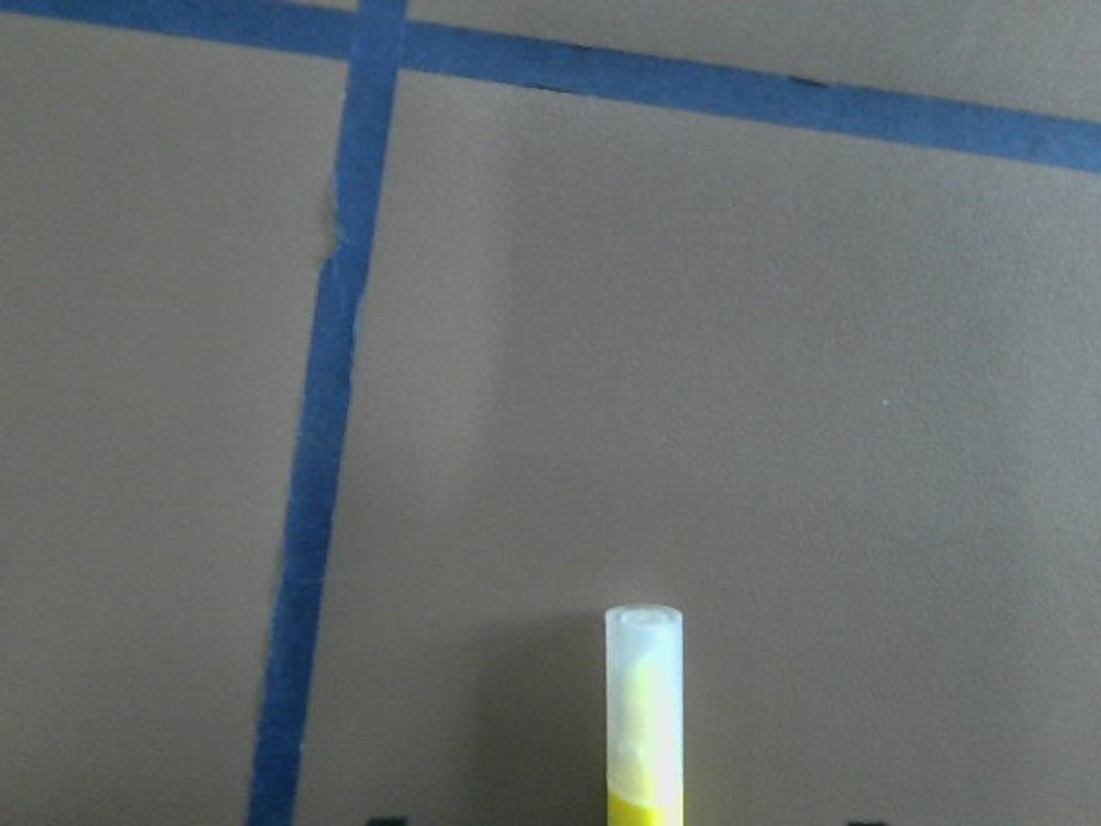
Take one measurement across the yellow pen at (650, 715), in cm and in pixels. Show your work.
Physical span ≈ 1.6 cm
Opposite edges: (608, 715), (682, 715)
Span in pixels = 682 - 608 = 74 px
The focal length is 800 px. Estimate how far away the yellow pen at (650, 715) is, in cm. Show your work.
Depth = focal length * physical span / span in pixels = 800 * 1.6 / 74 = 17.3 cm
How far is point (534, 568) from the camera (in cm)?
17.1
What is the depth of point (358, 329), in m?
0.169
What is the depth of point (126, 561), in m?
0.170
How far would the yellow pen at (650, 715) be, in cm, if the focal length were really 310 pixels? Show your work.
Depth = focal length * physical span / span in pixels = 310 * 1.6 / 74 = 6.7 cm
